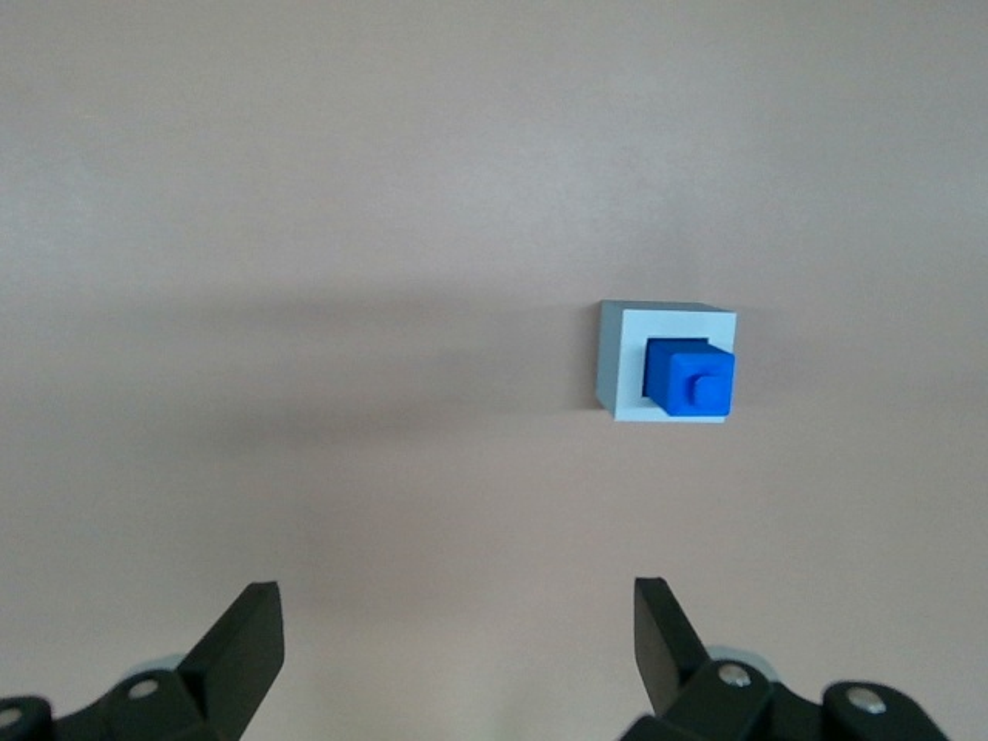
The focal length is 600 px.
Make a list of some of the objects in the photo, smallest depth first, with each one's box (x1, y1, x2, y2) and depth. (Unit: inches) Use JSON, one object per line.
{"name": "blue block", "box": [644, 338, 735, 417], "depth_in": 16.8}
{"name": "light blue block", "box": [596, 301, 736, 423], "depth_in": 18.5}

